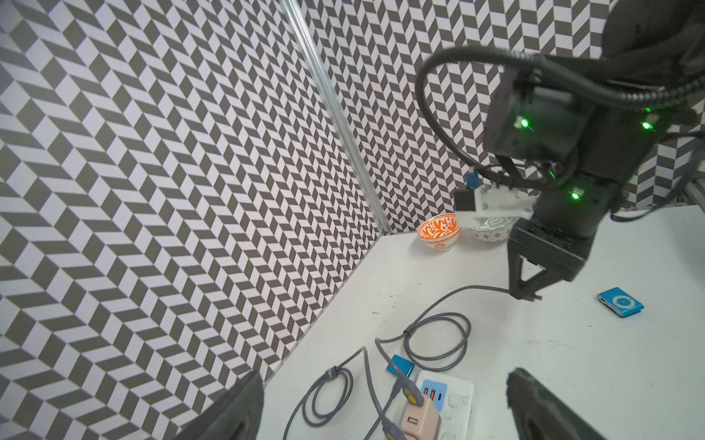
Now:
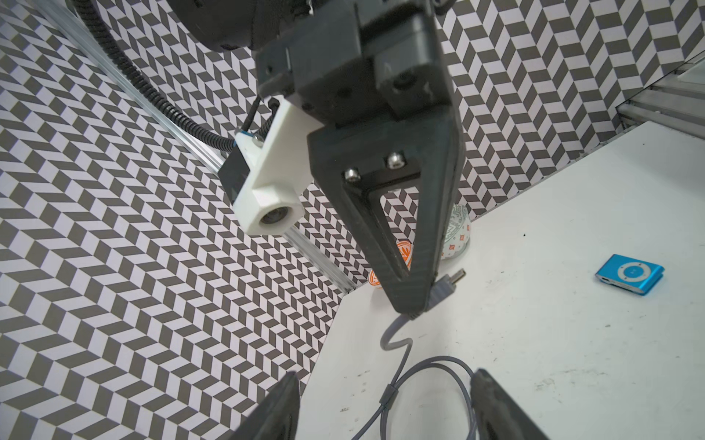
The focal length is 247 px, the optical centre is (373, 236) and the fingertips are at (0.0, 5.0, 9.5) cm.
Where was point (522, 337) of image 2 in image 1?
[529, 314]
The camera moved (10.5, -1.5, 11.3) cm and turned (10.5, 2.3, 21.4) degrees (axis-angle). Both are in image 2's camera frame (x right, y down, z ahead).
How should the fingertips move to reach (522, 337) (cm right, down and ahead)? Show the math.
Same point in image 1: (529, 314)
Lens distortion: small
With the camera's turn undone = (529, 314) rotated by (-10.5, -2.3, -21.4) degrees = (550, 299)
Disparity in y = 299 − 337 = -38 px
Pixels from centre = 299 − 236 = 63 px
Depth = (focal length × move down − pixels from centre × move ahead) ÷ disparity = (247 × (-1.5) − 63 × 11.3) ÷ (-38) = (-370.5 − 711.9) ÷ (-38) = -1082.4 ÷ (-38) = 28.5 cm
Right of the camera ≈ 17.0 cm
Down from the camera ≈ 10.7 cm
Offset = (right, down, depth) − fingertips = (17.0, 10.7, 28.5) − (0.0, 5.0, 9.5) = (17.0, 5.7, 19.0) cm
Between the fingers? no
